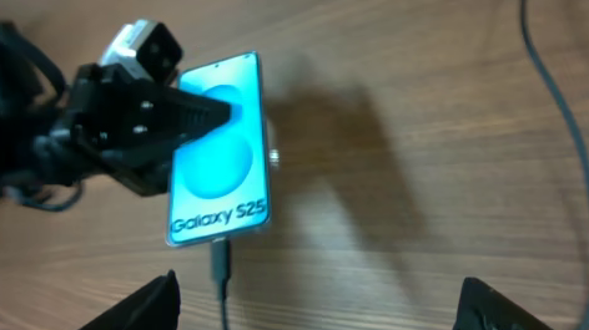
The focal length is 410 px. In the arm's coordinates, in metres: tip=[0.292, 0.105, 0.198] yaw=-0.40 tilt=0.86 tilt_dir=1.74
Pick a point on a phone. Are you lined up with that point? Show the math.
Phone: at (220, 207)
Going straight down, the gripper lands at: (487, 272)
Gap right in the image: about -0.132 m
Gap up in the image: about 0.038 m
Image right, in the arm's axes = (cos(yaw), sin(yaw)) = (cos(-0.40), sin(-0.40)) = (0.921, -0.389)
Image up, in the arm's axes = (-sin(yaw), cos(yaw)) = (0.389, 0.921)
Move = gap right * image right + gap up * image up = -0.132 * (0.921, -0.389) + 0.038 * (0.389, 0.921) = (-0.107, 0.086) m
Goal = tip + move = (0.292, 0.105) + (-0.107, 0.086) = (0.185, 0.191) m
Length of the move = sqrt((-0.107)^2 + 0.086^2) = 0.137 m
Lined up (within 0.02 m)? 0.137 >= 0.02, so no
